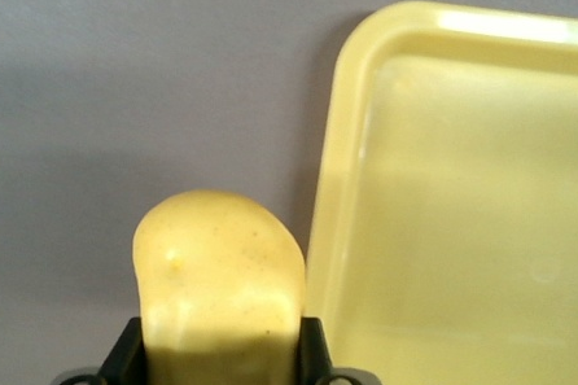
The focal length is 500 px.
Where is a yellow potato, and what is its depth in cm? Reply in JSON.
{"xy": [219, 267], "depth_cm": 13.3}
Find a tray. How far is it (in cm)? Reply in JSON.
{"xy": [487, 256], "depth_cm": 29.0}
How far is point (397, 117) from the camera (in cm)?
27.7
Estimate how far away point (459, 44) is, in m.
0.253
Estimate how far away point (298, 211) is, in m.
0.292
